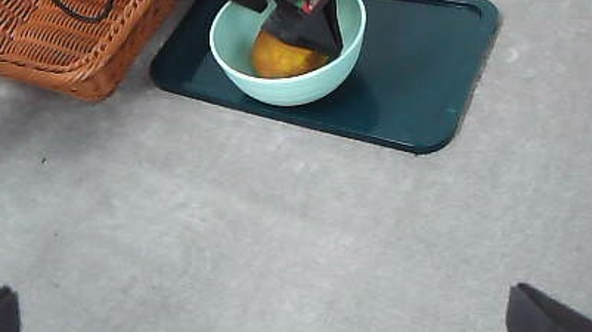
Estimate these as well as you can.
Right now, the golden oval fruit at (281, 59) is 0.399 meters from the gripper tips.
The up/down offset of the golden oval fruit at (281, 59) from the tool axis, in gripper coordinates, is 0.050 meters down.
